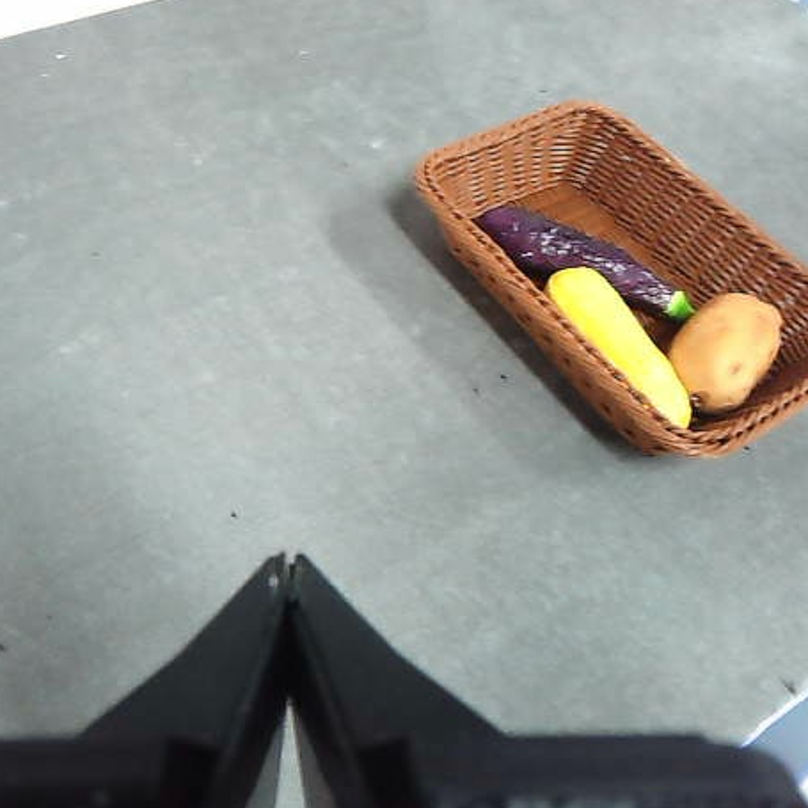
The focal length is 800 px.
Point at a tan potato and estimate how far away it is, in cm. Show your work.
Pixel: (727, 347)
Opposite edges: (689, 392), (765, 303)
Apparent span = sqrt((765 - 689)**2 + (392 - 303)**2) = 117 px
Real span ~ 7.7 cm
Distance = focal length * real span / apparent span = 800 * 7.7 / 117 = 52.6 cm
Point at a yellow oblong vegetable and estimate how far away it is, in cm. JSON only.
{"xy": [615, 338], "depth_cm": 50.9}
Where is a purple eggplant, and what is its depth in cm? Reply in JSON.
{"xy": [567, 256], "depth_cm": 57.0}
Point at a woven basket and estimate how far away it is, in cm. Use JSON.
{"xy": [514, 160], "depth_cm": 62.6}
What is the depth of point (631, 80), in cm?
76.4
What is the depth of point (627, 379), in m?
0.492
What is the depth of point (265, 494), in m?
0.494
